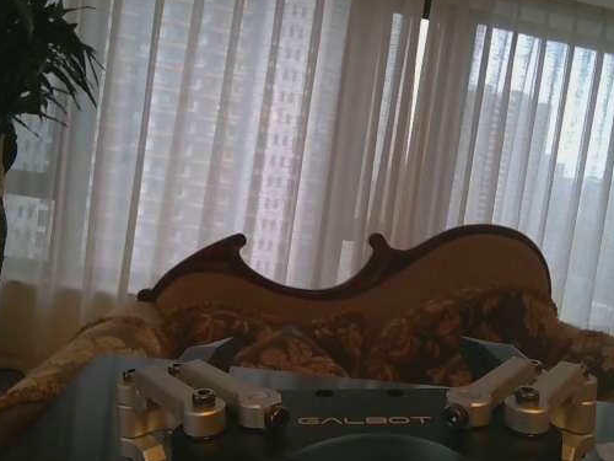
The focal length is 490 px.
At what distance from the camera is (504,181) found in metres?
2.644

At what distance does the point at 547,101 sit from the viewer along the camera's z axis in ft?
8.693

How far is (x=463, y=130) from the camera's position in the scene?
8.548 feet

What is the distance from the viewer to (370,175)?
8.323 feet

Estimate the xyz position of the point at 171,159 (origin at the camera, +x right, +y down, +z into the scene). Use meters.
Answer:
(-0.666, -0.350, 2.402)

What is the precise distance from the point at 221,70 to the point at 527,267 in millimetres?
1691

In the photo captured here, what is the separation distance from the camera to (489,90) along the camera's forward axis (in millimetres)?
2613

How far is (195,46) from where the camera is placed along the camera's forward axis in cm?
238.4

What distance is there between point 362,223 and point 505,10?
4.605ft

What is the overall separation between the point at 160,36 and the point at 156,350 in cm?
161.1

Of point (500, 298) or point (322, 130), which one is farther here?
point (322, 130)

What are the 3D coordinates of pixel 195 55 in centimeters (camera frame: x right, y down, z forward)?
(-54.3, -85.3, 238.7)

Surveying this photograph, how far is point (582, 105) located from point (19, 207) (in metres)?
3.022

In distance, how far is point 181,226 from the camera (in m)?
2.426

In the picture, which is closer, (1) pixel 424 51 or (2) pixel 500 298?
(2) pixel 500 298

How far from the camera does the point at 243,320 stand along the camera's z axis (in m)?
1.663

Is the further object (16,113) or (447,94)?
(447,94)

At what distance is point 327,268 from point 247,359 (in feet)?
3.505

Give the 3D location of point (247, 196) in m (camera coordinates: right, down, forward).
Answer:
(-0.299, -0.173, 2.459)

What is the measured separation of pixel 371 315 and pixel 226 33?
1552 mm

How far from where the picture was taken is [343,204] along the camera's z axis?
99.37 inches
